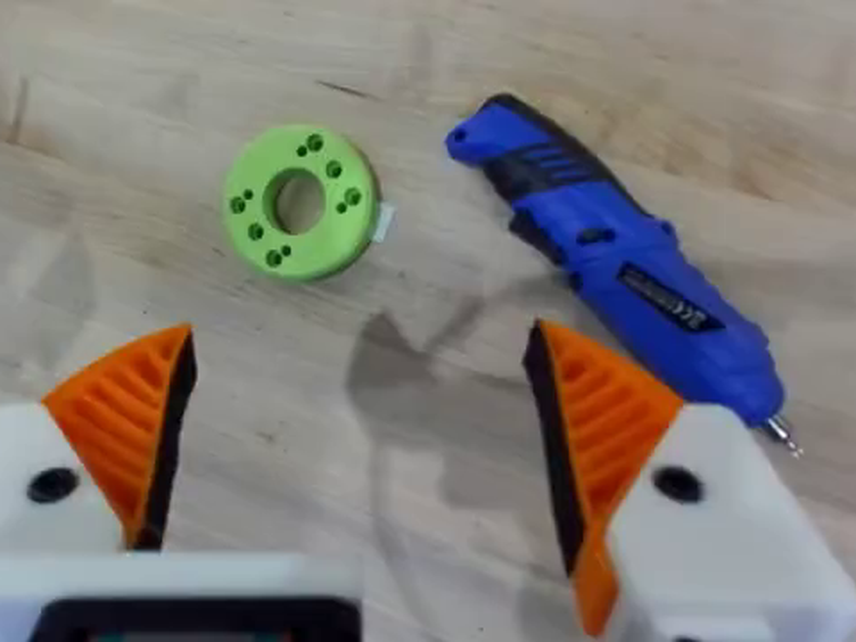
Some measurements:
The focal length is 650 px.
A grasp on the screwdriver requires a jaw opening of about 5.0 centimetres.
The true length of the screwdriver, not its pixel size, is 22.6 centimetres.
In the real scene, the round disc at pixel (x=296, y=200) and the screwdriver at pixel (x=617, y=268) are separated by 18.3 centimetres, point to point.
